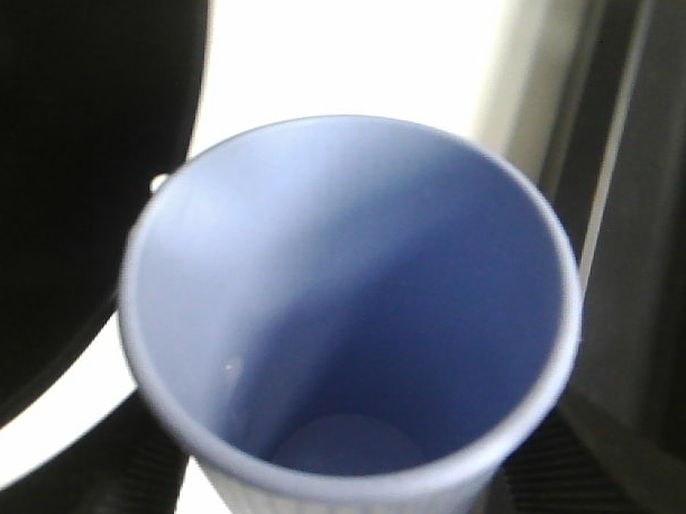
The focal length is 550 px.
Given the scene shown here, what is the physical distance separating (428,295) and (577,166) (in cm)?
21.1

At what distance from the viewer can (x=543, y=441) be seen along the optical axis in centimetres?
8.7

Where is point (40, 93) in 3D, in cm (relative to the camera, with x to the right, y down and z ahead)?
(-12.4, -6.7, 22.7)

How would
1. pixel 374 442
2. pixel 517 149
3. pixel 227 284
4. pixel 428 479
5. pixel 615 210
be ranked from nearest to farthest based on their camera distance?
pixel 428 479 → pixel 227 284 → pixel 374 442 → pixel 615 210 → pixel 517 149

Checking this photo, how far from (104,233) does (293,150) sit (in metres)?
0.10

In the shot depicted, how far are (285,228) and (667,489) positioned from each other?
3.66 inches

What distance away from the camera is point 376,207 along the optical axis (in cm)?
14.1

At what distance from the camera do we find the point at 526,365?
4.06 inches

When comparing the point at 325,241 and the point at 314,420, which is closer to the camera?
the point at 325,241

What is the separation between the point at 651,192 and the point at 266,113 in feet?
0.86

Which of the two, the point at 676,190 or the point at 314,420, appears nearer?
the point at 314,420

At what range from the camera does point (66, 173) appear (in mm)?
217

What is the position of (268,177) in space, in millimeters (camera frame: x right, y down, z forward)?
(-17, -18, 127)

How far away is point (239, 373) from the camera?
135 millimetres

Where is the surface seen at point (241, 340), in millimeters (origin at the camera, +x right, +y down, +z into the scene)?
(-25, 20, 134)

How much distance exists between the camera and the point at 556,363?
0.09 m

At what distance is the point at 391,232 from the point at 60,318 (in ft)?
0.38

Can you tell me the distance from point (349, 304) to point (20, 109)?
0.561ft

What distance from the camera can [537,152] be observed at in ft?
1.25

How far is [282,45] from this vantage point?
1.345 ft

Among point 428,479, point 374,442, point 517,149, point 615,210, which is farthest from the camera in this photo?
point 517,149

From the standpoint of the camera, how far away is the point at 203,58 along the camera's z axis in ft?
0.62

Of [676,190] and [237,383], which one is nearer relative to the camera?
[237,383]
